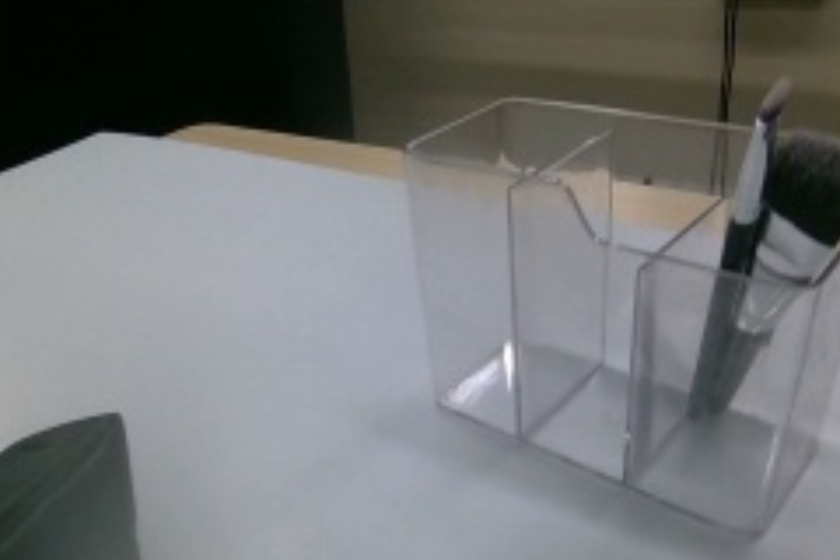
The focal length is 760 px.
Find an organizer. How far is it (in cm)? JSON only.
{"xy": [568, 194], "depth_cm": 20.2}
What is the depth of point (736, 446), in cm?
21.1
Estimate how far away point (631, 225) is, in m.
0.26
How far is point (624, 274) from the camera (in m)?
0.20
